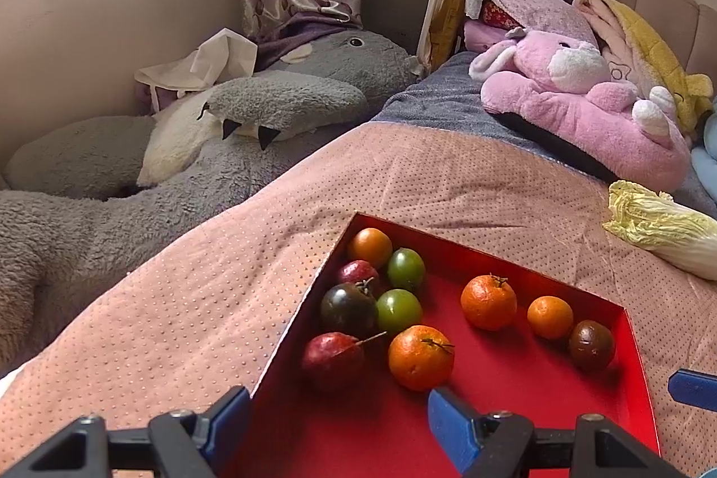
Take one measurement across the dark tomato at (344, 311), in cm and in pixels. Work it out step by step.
True span ≈ 3.2 cm
Endpoints: (320, 311), (375, 311)
Apparent span = 375 - 320 = 55 px
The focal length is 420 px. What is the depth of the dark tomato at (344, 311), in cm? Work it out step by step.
Depth = focal length × true span / apparent span = 420 × 3.2 / 55 = 24.4 cm
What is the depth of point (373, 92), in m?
1.05
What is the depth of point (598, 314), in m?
0.29
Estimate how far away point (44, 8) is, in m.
0.61
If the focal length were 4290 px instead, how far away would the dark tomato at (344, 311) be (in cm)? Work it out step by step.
Depth = focal length × true span / apparent span = 4290 × 3.2 / 55 = 249.6 cm
